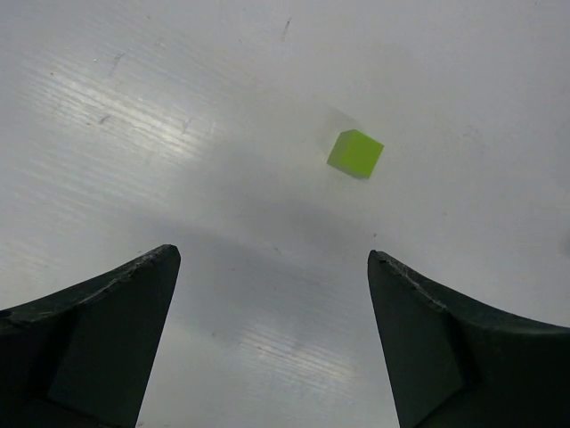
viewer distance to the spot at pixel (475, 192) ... 11 in
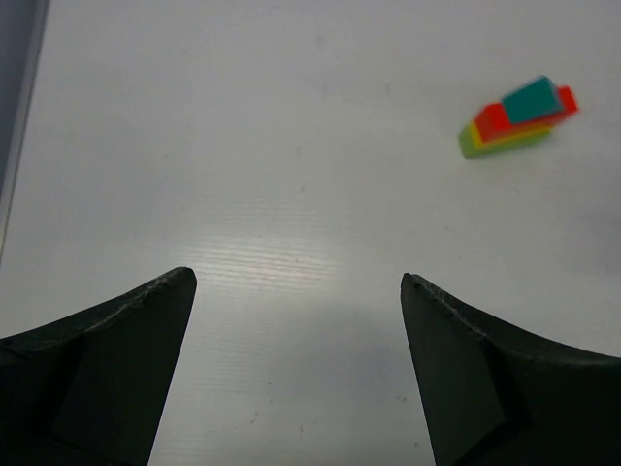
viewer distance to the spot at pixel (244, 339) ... 14 in
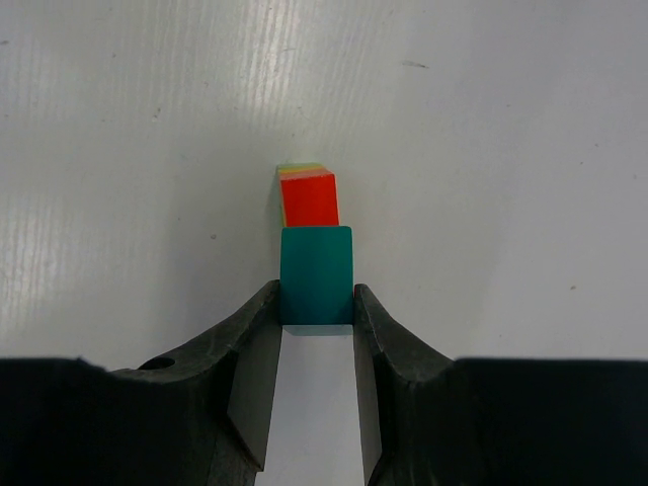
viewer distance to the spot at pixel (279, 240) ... 10 in
